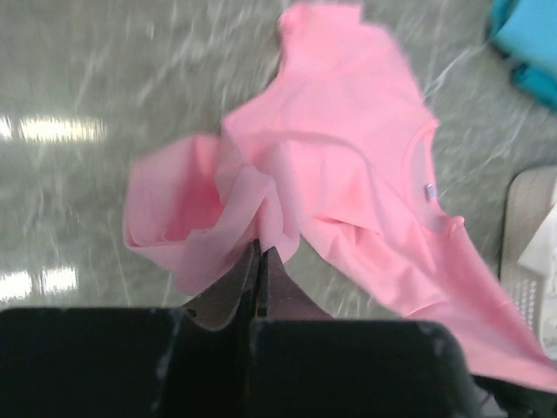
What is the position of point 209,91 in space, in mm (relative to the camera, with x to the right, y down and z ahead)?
(-69, -121, 344)

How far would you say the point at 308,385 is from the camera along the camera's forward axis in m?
0.029

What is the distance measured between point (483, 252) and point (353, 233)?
338mm

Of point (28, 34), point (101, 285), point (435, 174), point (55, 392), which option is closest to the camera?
point (55, 392)

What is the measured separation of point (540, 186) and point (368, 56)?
38.1 centimetres

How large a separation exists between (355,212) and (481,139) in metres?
0.318

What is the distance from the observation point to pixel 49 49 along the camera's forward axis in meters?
0.278

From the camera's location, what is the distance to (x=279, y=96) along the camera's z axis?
37.5 cm

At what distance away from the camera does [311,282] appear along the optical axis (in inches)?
17.02

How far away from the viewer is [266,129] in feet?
1.210

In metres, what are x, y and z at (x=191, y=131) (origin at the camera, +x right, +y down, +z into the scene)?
(-0.086, -0.079, 0.340)

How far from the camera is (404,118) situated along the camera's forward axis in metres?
0.457

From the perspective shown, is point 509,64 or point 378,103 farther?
point 509,64

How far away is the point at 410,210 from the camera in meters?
0.456

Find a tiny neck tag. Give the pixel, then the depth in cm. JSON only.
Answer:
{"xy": [429, 192], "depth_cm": 48.6}

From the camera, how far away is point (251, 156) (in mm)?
359

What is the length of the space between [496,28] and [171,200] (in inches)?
21.39

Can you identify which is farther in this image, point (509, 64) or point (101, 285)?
point (509, 64)
